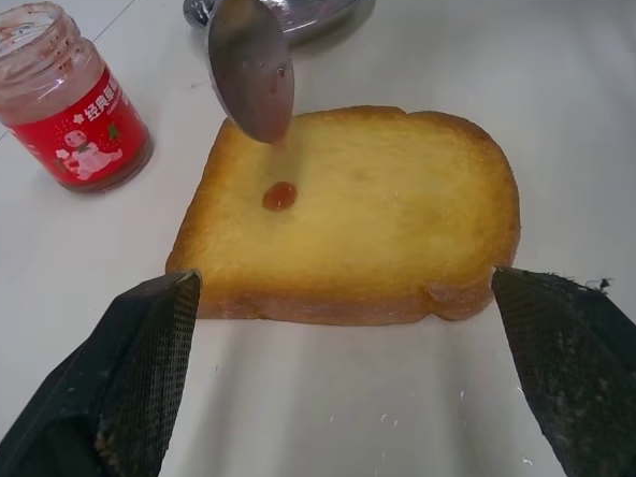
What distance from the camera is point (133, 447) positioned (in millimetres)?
64

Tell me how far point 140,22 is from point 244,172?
0.26m

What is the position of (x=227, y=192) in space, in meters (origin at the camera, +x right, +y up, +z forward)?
(-0.038, 0.019, 0.176)

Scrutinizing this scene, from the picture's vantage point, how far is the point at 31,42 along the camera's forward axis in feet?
0.59

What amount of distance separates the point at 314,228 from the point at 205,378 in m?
0.07

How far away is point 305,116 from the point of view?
0.20 metres

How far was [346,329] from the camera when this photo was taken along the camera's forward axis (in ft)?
0.53

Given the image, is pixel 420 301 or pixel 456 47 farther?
pixel 456 47

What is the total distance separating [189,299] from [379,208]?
0.09 metres

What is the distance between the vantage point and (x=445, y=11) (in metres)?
0.28

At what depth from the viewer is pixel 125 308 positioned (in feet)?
0.23

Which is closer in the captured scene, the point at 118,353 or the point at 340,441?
the point at 118,353

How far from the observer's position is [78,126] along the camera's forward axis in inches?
7.84

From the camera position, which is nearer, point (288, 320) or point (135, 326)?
point (135, 326)

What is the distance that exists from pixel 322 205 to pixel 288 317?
45 millimetres

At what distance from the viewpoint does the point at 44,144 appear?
20.0 centimetres

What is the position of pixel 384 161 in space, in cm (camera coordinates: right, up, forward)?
(2.7, 3.1, 17.3)

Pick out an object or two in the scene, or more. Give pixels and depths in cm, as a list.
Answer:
- spoon [249,56]: 14.8 cm
